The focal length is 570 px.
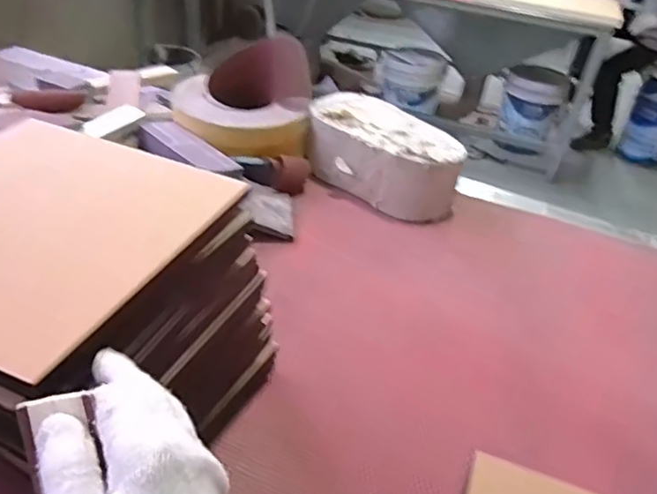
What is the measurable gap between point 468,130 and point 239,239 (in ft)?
7.267

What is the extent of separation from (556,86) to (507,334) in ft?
6.546

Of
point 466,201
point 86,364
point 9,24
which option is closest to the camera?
point 86,364

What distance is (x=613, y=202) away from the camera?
91.95 inches

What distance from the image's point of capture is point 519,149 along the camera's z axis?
2.656m

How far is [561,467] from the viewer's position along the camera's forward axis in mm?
681

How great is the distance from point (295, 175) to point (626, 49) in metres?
2.008

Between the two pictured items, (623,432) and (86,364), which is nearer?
(86,364)

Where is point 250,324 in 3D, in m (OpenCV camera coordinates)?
(-0.081, 0.080, 0.594)

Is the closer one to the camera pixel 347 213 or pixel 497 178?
pixel 347 213

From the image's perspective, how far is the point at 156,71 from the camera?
4.000 feet

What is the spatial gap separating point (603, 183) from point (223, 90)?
1933mm

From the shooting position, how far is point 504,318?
2.692ft

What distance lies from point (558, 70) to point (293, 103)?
71.91 inches

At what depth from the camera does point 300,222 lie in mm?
916

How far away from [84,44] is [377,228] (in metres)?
1.746

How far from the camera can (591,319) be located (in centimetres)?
80.8

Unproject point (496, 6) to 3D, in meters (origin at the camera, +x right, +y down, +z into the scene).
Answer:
(0.686, -0.984, 2.345)

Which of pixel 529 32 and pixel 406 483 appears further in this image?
pixel 529 32

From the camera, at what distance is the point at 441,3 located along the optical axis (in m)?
2.394

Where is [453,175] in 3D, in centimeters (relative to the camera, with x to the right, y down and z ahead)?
(20.5, -11.8, 93.9)

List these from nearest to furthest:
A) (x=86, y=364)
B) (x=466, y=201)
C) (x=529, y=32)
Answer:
1. (x=86, y=364)
2. (x=466, y=201)
3. (x=529, y=32)

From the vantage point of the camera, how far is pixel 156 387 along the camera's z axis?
331mm
